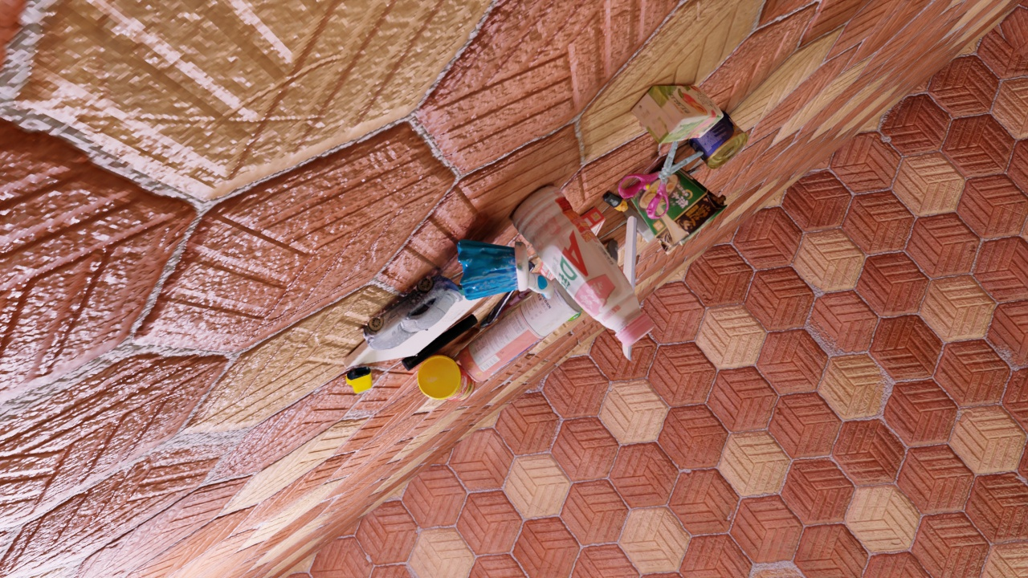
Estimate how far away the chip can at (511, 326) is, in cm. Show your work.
Edge pixels: (463, 368), (569, 295)
Real span across the view ≈ 21.7 cm
Apparent span = √((569 - 463)² + (368 - 295)²) = 129 px
Focal length ≈ 740 px
Depth = focal length × real span / apparent span = 740 × 21.7 / 129 = 124.5 cm
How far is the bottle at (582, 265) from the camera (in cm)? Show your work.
Edge pixels: (528, 196), (641, 338)
Real span across the view ≈ 20.3 cm
Apparent span = √((641 - 528)² + (338 - 196)²) = 181 px
Depth = focal length × real span / apparent span = 740 × 20.3 / 181 = 83.0 cm
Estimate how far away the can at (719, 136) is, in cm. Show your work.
Edge pixels: (707, 166), (748, 132)
Real span across the view ≈ 8.0 cm
Apparent span = √((748 - 707)² + (166 - 132)²) = 53 px
Depth = focal length × real span / apparent span = 740 × 8.0 / 53 = 111.7 cm
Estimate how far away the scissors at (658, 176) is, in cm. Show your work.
Edge pixels: (699, 151), (651, 219)
Real span across the view ≈ 11.7 cm
Apparent span = √((699 - 651)² + (219 - 151)²) = 83 px
Depth = focal length × real span / apparent span = 740 × 11.7 / 83 = 104.3 cm
